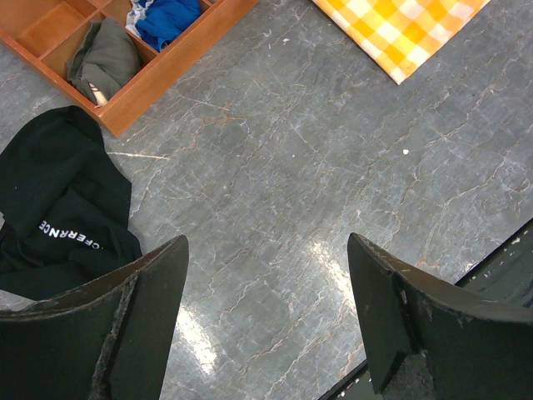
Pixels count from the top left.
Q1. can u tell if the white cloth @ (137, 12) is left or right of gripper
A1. Hmm, left.

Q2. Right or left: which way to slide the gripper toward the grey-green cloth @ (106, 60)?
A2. Looks like left.

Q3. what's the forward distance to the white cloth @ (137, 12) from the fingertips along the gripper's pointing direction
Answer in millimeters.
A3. 306 mm.

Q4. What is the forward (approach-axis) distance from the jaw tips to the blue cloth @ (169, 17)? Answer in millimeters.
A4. 297 mm along the approach axis.

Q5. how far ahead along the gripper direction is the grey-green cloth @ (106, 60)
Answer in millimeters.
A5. Looks like 241 mm.

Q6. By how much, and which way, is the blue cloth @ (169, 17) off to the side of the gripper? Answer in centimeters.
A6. That's 10.8 cm left.

